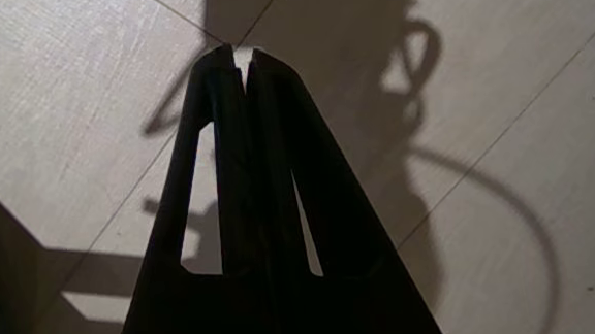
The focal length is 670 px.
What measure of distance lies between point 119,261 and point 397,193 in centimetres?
21.6

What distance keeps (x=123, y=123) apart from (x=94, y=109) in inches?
0.88

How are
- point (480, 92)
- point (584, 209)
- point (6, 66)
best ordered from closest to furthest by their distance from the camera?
point (6, 66)
point (480, 92)
point (584, 209)

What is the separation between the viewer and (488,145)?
514 millimetres

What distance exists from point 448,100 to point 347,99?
0.236 feet

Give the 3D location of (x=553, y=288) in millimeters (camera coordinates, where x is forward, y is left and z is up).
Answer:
(595, -203, -96)

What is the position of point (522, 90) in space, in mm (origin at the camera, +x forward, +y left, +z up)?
(496, -155, 56)

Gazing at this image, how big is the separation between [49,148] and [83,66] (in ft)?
0.224

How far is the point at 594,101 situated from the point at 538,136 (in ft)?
0.147

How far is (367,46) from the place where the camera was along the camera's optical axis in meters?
0.459

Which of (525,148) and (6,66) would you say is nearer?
(6,66)

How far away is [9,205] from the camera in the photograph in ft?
1.550

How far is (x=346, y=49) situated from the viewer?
1.501 feet

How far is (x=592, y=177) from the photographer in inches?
21.48

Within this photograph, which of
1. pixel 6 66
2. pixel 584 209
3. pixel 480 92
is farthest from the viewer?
pixel 584 209

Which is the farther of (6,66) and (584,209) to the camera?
(584,209)

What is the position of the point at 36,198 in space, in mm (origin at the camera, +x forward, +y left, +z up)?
(473, 191, -24)

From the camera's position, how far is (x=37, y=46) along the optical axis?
0.420 meters

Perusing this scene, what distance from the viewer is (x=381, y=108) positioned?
484 millimetres

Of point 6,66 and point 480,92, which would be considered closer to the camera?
point 6,66

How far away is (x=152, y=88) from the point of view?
44.7 centimetres

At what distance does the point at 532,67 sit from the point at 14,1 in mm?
354

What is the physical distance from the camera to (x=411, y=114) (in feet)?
1.609
